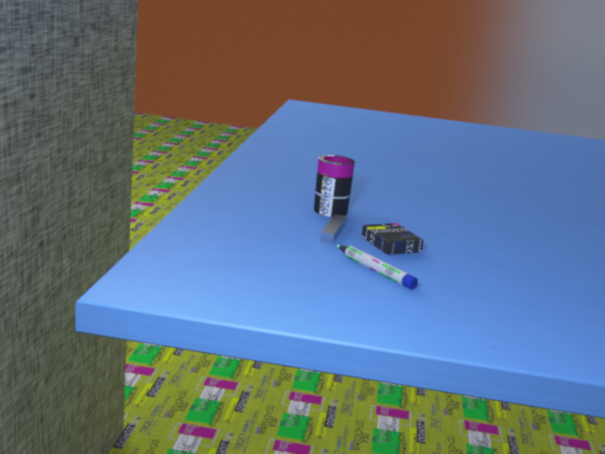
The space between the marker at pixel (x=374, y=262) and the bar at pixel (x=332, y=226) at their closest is 2.1 cm.
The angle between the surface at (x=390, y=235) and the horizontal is 0 degrees.
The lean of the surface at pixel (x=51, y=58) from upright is 0 degrees.
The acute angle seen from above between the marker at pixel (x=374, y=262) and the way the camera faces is 41 degrees.
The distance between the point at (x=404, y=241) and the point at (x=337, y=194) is 12.5 cm.
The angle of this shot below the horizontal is 19 degrees.
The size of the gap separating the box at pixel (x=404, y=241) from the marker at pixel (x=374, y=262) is 3.6 cm.
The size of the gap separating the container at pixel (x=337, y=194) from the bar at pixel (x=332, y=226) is 2.2 cm.
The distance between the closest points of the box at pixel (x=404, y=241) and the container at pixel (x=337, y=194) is 6.8 cm.
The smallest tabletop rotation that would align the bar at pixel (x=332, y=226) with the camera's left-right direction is 75 degrees.
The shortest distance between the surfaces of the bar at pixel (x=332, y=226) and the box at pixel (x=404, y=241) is 2.4 cm.
